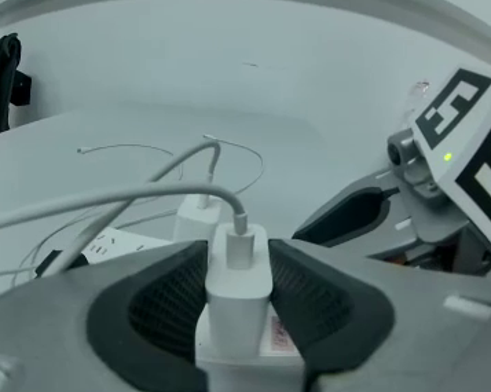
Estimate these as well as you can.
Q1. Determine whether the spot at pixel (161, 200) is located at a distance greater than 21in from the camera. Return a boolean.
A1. false

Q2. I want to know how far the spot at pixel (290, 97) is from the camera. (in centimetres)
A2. Its depth is about 95.2cm.

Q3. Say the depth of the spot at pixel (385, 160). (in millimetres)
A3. That's 1080mm.

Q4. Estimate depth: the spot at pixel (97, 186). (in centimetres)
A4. About 29.9cm from the camera.

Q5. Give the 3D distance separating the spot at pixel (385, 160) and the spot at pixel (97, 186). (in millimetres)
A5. That's roughly 1329mm.

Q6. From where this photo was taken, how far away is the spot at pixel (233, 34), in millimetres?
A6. I'd say 806mm.

